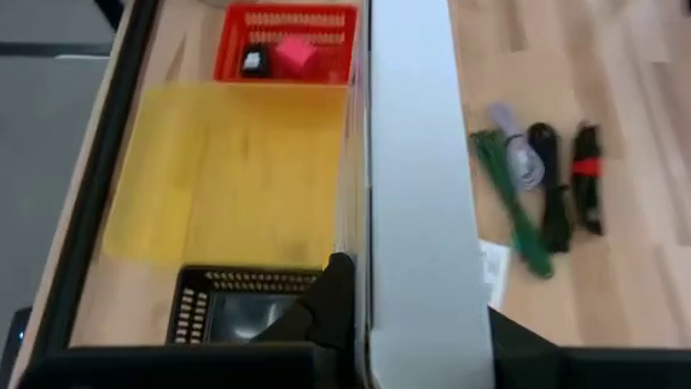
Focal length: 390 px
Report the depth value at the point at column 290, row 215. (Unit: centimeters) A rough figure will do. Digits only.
42

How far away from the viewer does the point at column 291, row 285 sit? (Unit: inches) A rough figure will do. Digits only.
14

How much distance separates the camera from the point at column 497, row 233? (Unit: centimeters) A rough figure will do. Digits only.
41

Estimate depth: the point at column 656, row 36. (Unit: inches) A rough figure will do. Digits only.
20

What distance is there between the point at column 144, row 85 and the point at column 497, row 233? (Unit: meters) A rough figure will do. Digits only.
0.45

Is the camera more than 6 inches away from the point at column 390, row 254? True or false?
False.

